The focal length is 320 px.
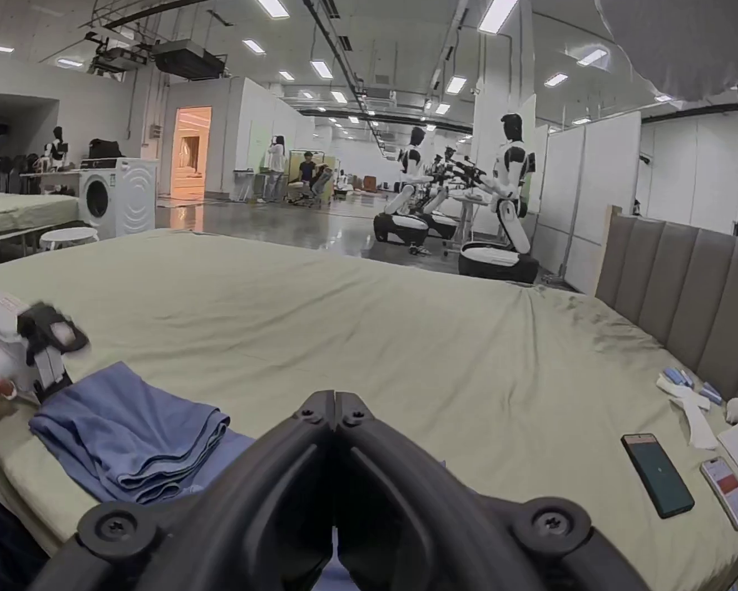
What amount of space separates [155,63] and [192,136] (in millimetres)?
2229

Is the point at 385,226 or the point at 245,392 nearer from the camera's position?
the point at 245,392

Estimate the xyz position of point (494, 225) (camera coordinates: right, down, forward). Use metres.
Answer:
(2.275, -1.213, 5.357)

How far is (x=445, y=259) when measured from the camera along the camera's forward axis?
373.8 centimetres

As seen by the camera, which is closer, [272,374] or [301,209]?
[272,374]

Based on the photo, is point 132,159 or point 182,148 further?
point 182,148

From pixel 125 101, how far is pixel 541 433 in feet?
30.115

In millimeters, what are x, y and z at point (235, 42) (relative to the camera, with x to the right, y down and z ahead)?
(-3532, -6947, 6276)

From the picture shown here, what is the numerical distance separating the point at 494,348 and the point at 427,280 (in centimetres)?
46.1

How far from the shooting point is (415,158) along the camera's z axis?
3.774 m

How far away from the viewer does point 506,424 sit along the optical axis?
0.400 m

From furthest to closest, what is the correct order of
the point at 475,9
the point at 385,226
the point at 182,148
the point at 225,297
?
the point at 182,148, the point at 475,9, the point at 385,226, the point at 225,297

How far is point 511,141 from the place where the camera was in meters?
2.388

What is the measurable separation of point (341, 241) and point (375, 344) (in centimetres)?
363.3

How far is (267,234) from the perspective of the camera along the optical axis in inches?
158.53

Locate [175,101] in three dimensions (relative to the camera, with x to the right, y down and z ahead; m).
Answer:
(-4.948, -4.981, 6.082)

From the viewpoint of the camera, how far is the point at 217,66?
5.595m

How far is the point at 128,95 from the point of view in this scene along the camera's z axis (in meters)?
5.148

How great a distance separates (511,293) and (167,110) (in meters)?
9.070

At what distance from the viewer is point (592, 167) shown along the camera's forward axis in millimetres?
2635

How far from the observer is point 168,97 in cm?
608.8

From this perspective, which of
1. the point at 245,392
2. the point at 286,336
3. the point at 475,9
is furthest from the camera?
the point at 475,9

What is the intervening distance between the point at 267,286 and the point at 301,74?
347.15 inches
